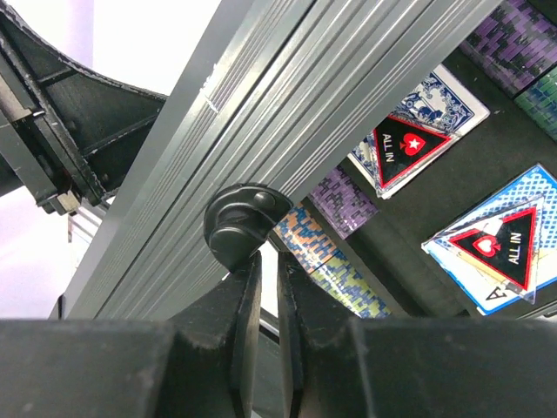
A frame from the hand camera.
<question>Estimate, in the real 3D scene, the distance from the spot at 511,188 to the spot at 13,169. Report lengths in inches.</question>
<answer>10.8</answer>
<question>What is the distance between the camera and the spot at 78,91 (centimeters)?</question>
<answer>18.3</answer>
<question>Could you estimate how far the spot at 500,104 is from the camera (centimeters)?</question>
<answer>23.4</answer>
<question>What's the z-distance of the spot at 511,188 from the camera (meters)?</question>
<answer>0.237</answer>
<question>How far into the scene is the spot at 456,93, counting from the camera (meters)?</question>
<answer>0.241</answer>
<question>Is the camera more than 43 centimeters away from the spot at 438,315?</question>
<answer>no</answer>
